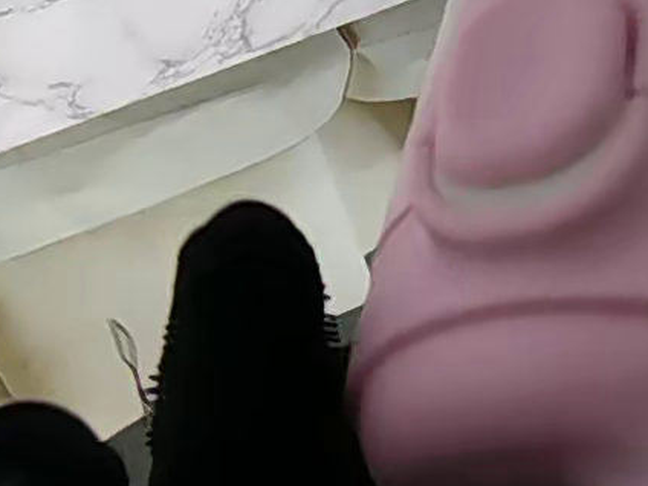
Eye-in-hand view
| depth reading for point (333, 5) (millimetres) | 536 |
| point (350, 77) z-depth (millimetres) | 768 |
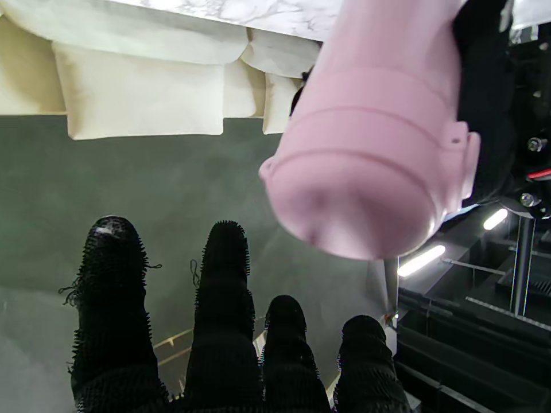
| depth reading for point (22, 285) (millimetres) | 488 |
| point (439, 285) z-depth (millimetres) | 3588 |
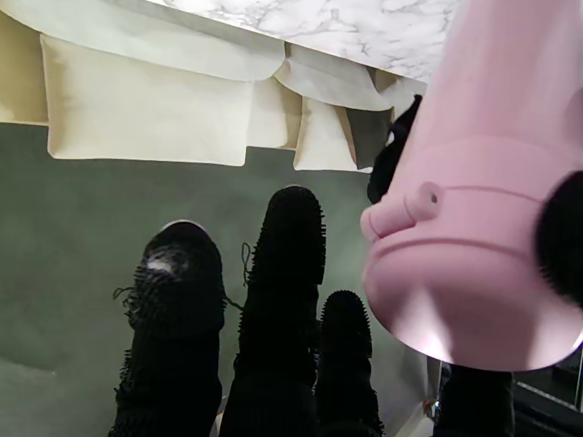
| depth reading for point (211, 193) (millimetres) | 720 |
| point (71, 381) z-depth (millimetres) | 576 |
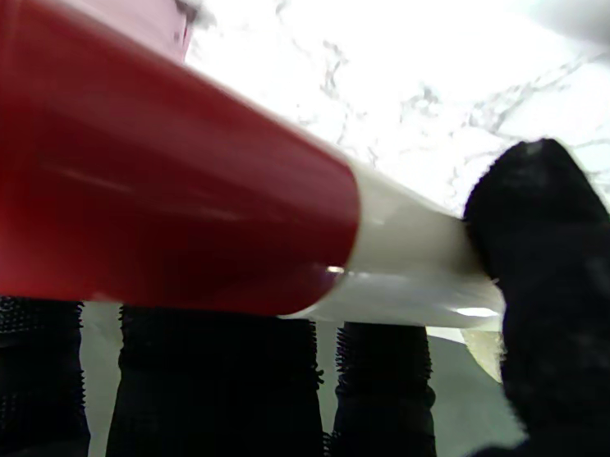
| depth reading for point (264, 19) (millimetres) | 204 |
| point (253, 46) z-depth (millimetres) | 232 |
